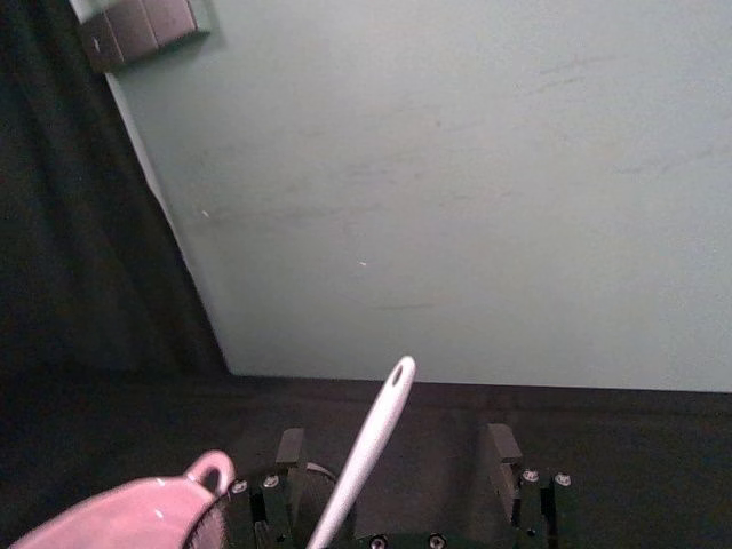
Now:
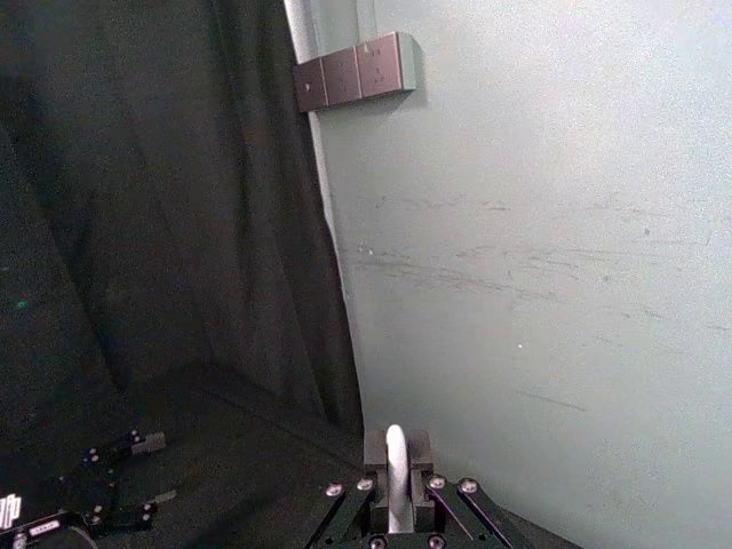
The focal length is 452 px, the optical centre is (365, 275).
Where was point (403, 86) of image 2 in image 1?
[196, 26]
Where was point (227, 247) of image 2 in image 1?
[36, 233]
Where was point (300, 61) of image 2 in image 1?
[82, 19]
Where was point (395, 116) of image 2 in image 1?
[197, 62]
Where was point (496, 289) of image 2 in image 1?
[331, 215]
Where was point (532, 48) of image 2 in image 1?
out of view
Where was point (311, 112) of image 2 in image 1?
[109, 75]
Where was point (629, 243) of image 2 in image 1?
[428, 137]
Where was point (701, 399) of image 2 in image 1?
[512, 261]
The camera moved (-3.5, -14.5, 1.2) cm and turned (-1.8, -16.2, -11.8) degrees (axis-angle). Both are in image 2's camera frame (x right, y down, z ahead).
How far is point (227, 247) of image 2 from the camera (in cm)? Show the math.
In image 1: (36, 233)
Lens distortion: small
Without the rotation = (36, 233) rotated by (1.8, 16.2, 11.8) degrees = (214, 180)
Shift in y = 180 - 247 = -67 px
Pixels from centre = 180 - 275 = -95 px
Depth = (focal length × move down - pixels from centre × move ahead) / shift = (452 × (-14.5) - (-95) × 1.2) / (-67) = (-6554 - (-114)) / (-67) = -6440 / (-67) = 96.1 cm
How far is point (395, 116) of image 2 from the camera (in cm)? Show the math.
In image 1: (197, 62)
Lens distortion: small
Without the rotation = (197, 62) rotated by (1.8, 16.2, 11.8) degrees = (375, 39)
Shift in y = 39 - 116 = -77 px
Pixels from centre = 39 - 275 = -236 px
Depth = (focal length × move down - pixels from centre × move ahead) / shift = (452 × (-14.5) - (-236) × 1.2) / (-77) = (-6554 - (-283.2)) / (-77) = -6270.8 / (-77) = 81.4 cm
